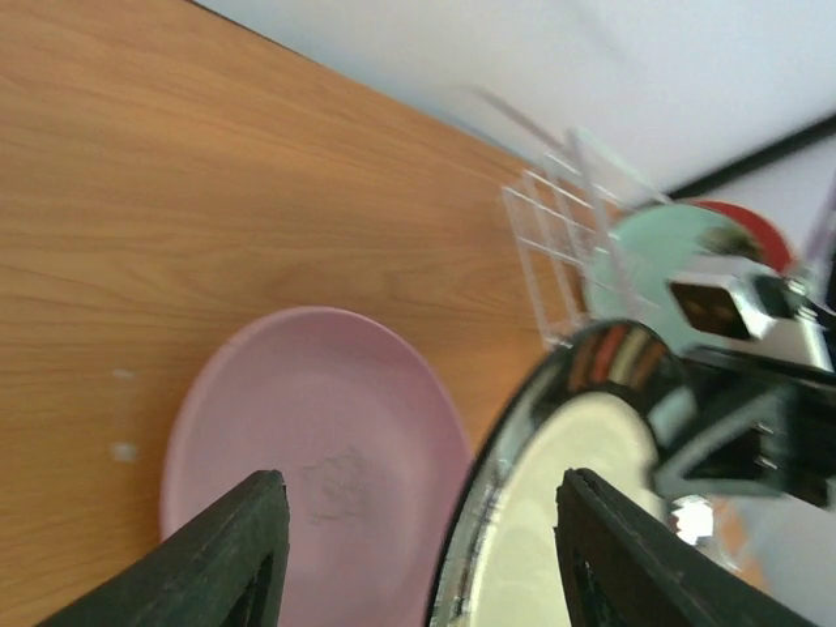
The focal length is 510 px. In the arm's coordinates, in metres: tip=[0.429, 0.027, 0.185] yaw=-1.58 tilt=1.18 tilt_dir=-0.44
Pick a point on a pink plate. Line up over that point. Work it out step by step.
Pink plate: at (318, 395)
Where the gripper would land: (109, 571)
Offset right in the image ≈ 0.082 m
Offset up in the image ≈ 0.099 m
Image right, in the arm's axes = (cos(yaw), sin(yaw)) = (cos(-1.58), sin(-1.58)) = (-0.009, -1.000)
Image up, in the arm's axes = (-sin(yaw), cos(yaw)) = (1.000, -0.009)
Move = offset right × image right + offset up × image up = 0.082 × (-0.009, -1.000) + 0.099 × (1.000, -0.009) = (0.098, -0.083) m
Goal = tip + move = (0.429, 0.027) + (0.098, -0.083) = (0.527, -0.056) m
Distance to move = √(0.098² + (-0.083)²) = 0.128 m
Lined up before the move (within 0.02 m)? 0.128 ≥ 0.02, so no
